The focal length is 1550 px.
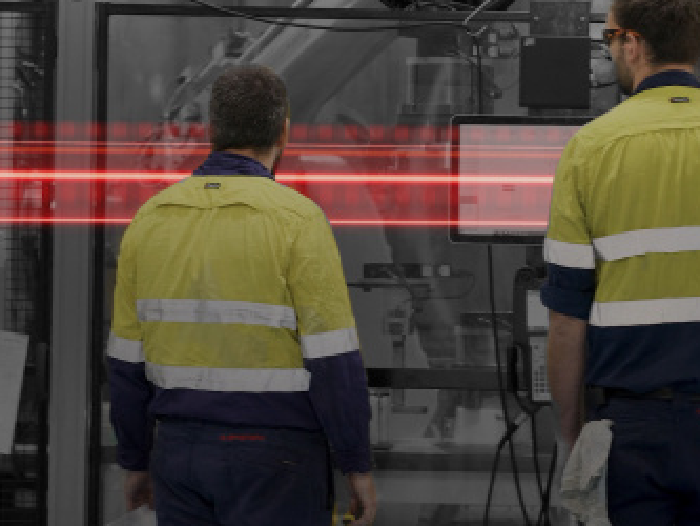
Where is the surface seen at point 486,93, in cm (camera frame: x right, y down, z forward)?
(37, -46, 417)

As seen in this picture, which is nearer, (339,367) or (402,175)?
(339,367)

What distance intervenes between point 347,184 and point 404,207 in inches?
6.7

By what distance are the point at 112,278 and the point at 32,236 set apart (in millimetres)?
800

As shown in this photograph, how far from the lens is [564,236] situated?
10.1 feet

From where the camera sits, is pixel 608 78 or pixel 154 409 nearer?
pixel 154 409

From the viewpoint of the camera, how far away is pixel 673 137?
302cm

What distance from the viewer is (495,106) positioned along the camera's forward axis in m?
4.24

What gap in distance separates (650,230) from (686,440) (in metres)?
0.42

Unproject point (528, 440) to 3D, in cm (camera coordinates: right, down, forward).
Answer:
(51, 50, 436)

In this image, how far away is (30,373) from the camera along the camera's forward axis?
160 inches

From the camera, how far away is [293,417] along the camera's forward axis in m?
3.32

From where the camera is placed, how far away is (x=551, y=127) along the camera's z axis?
3.92 meters

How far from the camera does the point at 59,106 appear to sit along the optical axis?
3.95 metres

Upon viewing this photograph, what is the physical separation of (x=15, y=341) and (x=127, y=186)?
484 millimetres

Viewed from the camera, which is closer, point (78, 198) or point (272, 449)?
point (272, 449)

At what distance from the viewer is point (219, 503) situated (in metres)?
3.33

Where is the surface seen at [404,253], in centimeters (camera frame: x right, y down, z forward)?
(15, -3, 421)

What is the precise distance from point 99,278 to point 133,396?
0.58m

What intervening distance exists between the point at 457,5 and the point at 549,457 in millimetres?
1280

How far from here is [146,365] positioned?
3.48 metres
